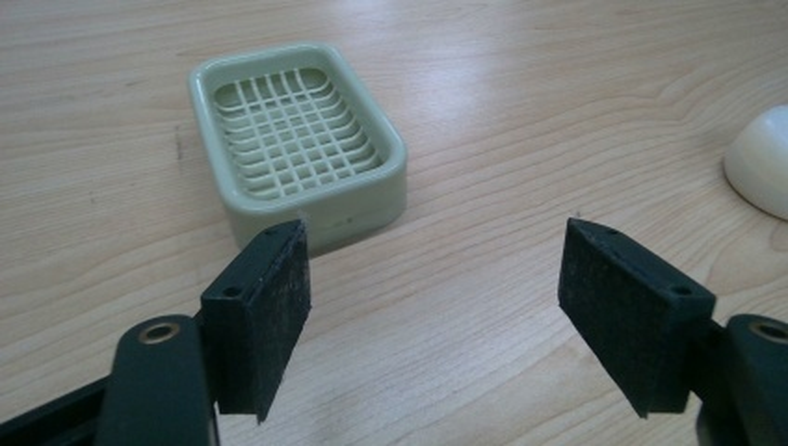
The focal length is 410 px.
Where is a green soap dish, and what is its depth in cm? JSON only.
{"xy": [305, 145], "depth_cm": 20.8}
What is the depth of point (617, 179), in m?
0.227
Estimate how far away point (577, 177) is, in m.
0.226
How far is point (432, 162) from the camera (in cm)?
22.7
